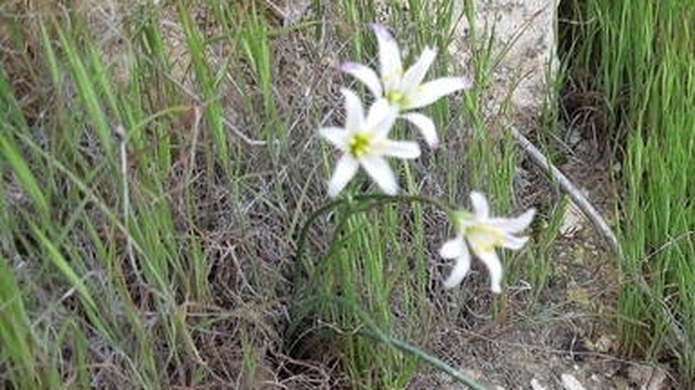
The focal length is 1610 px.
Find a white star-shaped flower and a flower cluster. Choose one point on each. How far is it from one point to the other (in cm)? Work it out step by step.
White star-shaped flower: at (405, 82), depth ≈ 42.6 cm
Flower cluster: at (381, 147), depth ≈ 41.2 cm
Difference across the image ≈ 1.9 cm
Depth difference = 42.6 - 41.2 = 1.4 cm
Total distance = √(difference across the image² + depth difference²) = √(1.9² + 1.4²) = 2.4 cm
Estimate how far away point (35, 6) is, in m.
0.469
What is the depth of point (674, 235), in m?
0.557
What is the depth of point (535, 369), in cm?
56.0
